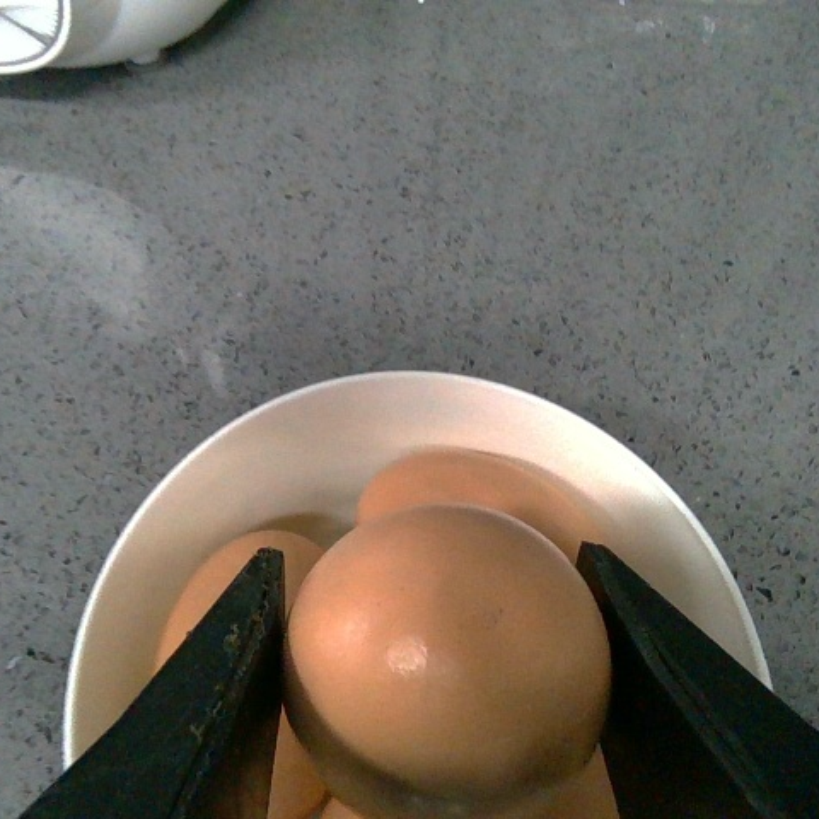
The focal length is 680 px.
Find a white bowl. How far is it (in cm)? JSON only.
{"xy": [296, 459], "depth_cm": 14.2}
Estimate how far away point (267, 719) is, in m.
0.09
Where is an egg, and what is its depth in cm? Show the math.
Pixel: (447, 673)
Endpoints: (285, 662), (608, 662)
Size in the image = 608 − 285 = 323 px
Real size ≈ 3.8 cm
Depth = focal length × real size ÷ size in the image = 680 × 3.8 ÷ 323 = 8.0 cm
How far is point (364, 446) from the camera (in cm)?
14.2
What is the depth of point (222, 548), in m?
0.13
